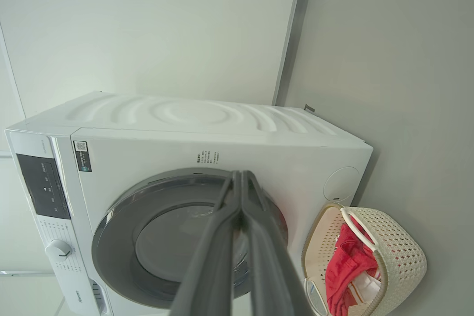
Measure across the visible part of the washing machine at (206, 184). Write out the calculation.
Physical span ~ 72.1 cm
Endpoints: (35, 222), (371, 149)
Span in pixels = sqrt((371 - 35)**2 + (222 - 149)**2) = 344 px
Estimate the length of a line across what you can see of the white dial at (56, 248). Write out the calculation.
Physical span ~ 4.8 cm
Endpoints: (50, 242), (66, 258)
Span in pixels = sqrt((66 - 50)**2 + (258 - 242)**2) = 23 px
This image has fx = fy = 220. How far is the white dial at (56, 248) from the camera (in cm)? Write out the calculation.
Depth = focal length * physical span / span in pixels = 220 * 4.8 / 23 = 45.9 cm
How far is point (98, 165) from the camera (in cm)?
37.3
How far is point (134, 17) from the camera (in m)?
0.786
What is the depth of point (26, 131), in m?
0.340
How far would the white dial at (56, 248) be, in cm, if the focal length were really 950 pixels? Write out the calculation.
Depth = focal length * physical span / span in pixels = 950 * 4.8 / 23 = 198.3 cm
